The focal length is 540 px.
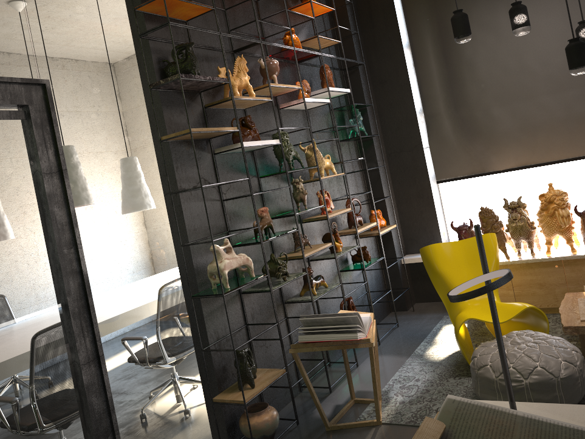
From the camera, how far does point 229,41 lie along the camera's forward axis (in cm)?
413

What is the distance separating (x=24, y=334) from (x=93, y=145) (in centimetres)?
106

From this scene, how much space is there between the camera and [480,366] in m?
3.40

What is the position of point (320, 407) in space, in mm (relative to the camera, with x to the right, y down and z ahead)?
(182, 1220, 3607)

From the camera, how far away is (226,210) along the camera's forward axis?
3847 millimetres

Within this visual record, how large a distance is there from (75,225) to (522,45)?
4482 millimetres

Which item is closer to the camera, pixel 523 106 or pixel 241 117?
pixel 241 117

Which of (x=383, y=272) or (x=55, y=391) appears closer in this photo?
(x=55, y=391)

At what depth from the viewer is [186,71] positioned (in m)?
3.44

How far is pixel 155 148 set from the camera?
3430 mm

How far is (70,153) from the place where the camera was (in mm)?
2895

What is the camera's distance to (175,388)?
11.0ft

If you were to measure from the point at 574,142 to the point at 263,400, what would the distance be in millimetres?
3731

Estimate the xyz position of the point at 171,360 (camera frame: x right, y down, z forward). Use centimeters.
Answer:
(-74, 85, 334)

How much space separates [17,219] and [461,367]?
3.24 meters

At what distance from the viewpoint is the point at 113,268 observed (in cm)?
306

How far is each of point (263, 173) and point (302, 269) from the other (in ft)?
2.69

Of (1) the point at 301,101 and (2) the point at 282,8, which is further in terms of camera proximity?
(2) the point at 282,8

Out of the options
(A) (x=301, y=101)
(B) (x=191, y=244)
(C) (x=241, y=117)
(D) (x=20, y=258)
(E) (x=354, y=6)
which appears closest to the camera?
(D) (x=20, y=258)

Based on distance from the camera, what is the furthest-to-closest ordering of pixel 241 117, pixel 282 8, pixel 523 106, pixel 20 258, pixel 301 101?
pixel 523 106 > pixel 282 8 > pixel 301 101 > pixel 241 117 > pixel 20 258

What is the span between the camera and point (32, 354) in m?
2.64

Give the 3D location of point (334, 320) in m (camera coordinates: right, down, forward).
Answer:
(0.27, 0.64, 3.52)

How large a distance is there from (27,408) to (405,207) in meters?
4.42
